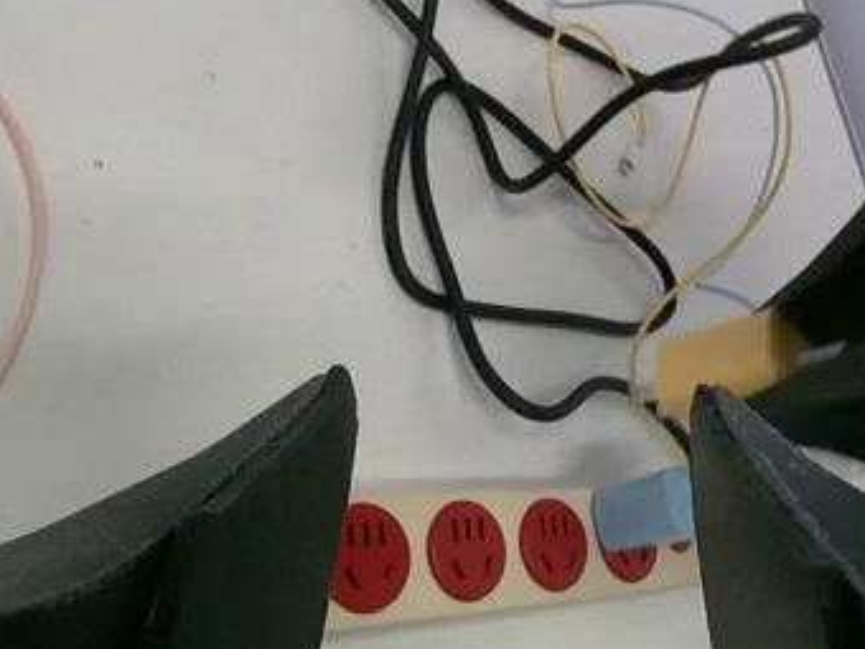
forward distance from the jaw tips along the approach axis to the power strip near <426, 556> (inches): 2.8
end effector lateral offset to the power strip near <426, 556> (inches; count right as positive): -1.7
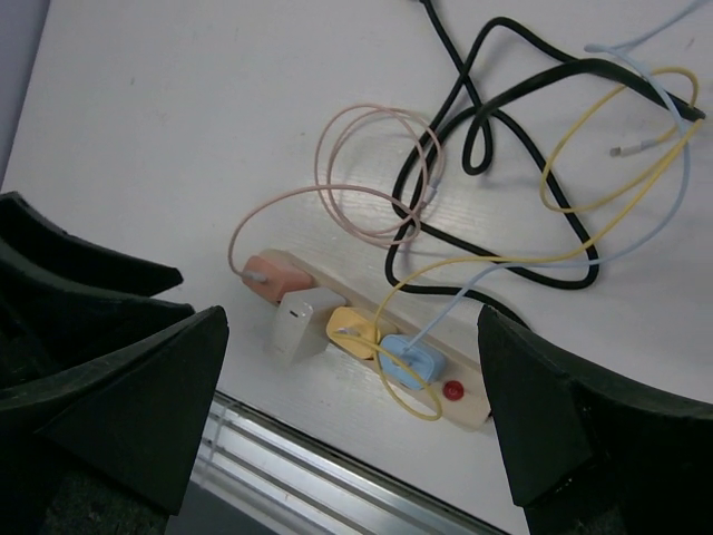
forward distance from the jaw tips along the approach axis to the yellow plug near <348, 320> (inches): 4.0
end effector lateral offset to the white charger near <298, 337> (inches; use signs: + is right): -1.8
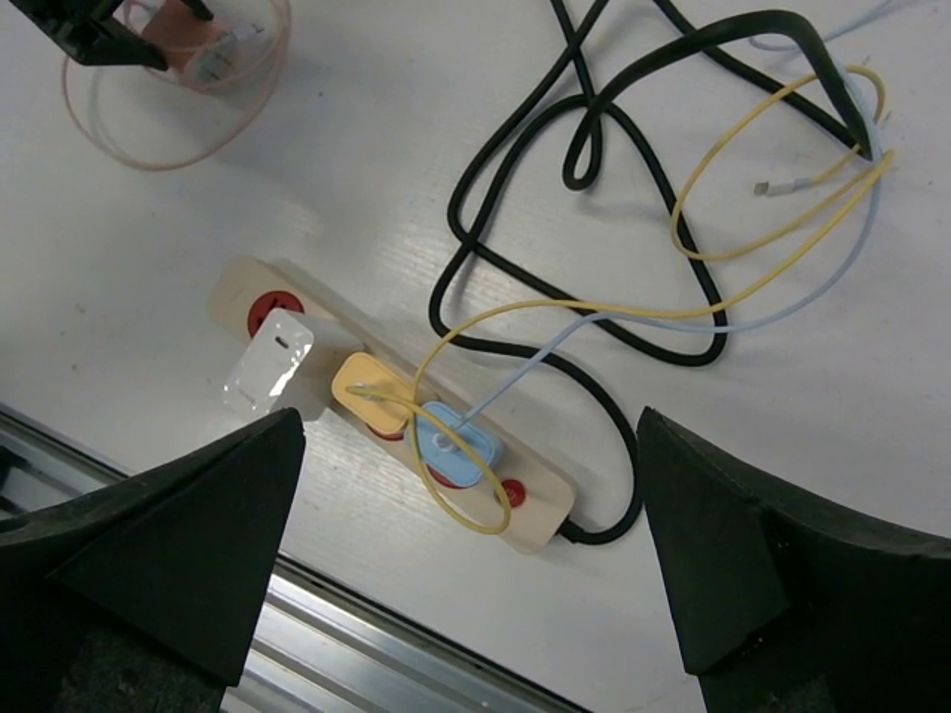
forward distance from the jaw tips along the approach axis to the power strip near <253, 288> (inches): 6.8
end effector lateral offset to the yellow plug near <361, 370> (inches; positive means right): -2.3
